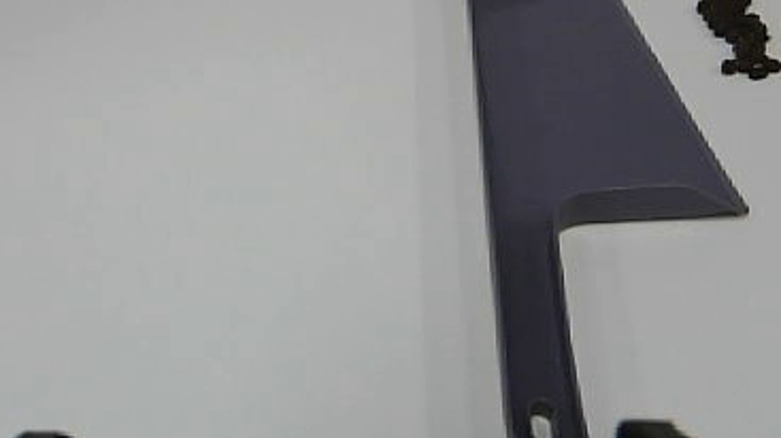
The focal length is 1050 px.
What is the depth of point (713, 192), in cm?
46.0
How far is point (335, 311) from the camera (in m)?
0.44
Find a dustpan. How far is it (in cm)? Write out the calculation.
Pixel: (575, 124)
Endpoints: (489, 221), (741, 198)
Size in pixels = √((741 − 489)² + (221 − 198)²) = 253 px
Physical size ≈ 10.9 cm
Depth = focal length × physical size / size in pixels = 1050 × 10.9 / 253 = 45.2 cm
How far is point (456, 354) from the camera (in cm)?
42.3
